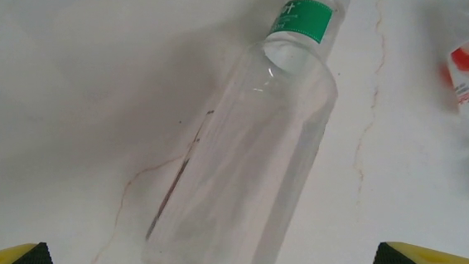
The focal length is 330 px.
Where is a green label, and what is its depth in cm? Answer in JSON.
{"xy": [307, 17], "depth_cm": 19.1}
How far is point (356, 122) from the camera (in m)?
0.232
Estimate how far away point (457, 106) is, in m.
0.244
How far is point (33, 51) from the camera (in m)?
0.217
